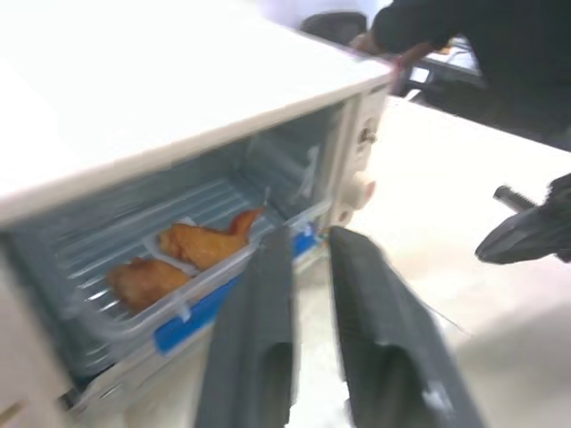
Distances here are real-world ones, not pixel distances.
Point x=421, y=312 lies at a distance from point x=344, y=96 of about 196 mm.
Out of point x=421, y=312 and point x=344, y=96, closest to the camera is point x=421, y=312.
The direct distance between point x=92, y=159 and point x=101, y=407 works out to 162 mm.
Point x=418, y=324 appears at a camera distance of 62 mm.
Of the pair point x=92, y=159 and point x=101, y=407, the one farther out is point x=101, y=407.
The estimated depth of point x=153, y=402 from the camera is 234 mm.
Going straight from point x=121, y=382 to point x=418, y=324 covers 211 mm.
